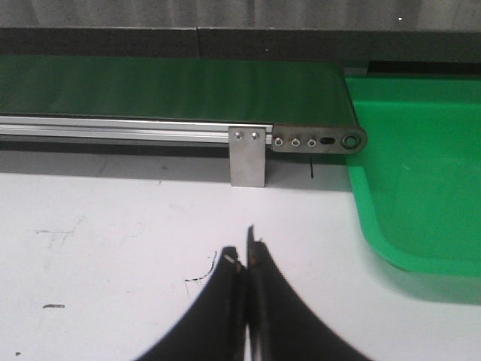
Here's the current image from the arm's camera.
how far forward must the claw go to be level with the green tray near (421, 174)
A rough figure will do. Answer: Around 25 cm.
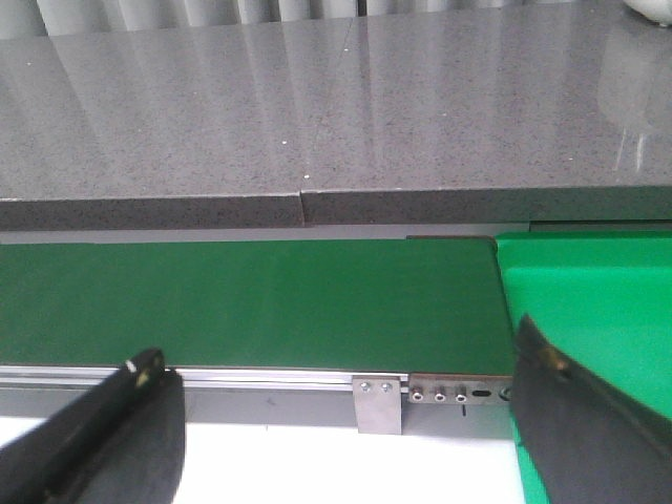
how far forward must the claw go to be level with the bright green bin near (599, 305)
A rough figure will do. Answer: Around 33 cm.
